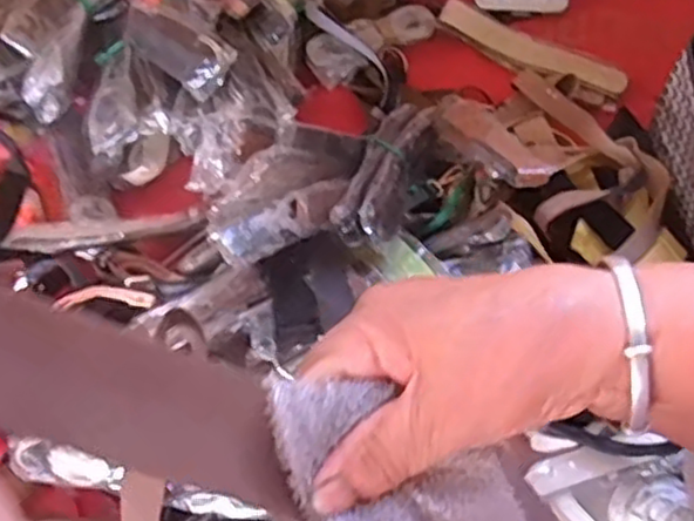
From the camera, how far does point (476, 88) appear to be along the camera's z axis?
1.011m

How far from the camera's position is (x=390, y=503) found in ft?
0.857

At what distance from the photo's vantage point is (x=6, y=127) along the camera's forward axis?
3.036ft

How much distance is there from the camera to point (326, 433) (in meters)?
0.260

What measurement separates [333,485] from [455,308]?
6.8 centimetres

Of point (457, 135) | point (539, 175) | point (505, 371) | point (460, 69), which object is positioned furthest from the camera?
point (460, 69)

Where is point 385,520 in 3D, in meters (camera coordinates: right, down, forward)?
(0.013, 0.082, 0.259)

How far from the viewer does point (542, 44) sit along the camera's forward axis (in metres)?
0.994

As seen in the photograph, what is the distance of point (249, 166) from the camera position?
0.694 m

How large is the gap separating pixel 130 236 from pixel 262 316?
0.702 ft

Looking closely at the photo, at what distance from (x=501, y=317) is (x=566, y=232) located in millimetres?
599

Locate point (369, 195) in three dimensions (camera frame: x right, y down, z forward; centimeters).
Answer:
(2.3, -6.0, 71.9)

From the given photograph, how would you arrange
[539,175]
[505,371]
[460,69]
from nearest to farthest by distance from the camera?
[505,371] → [539,175] → [460,69]

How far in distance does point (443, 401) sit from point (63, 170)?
80.2cm

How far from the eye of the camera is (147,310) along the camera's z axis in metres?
0.783

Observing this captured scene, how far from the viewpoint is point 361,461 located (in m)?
0.258

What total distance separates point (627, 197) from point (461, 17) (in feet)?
1.131

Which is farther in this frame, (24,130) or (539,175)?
(24,130)

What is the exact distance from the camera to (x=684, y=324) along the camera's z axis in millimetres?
246

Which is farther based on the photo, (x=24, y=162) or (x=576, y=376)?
(x=24, y=162)

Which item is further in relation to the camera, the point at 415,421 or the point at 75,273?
the point at 75,273

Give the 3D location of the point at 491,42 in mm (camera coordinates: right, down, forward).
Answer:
(191, -286, 1004)

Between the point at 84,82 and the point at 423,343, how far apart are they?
891 mm
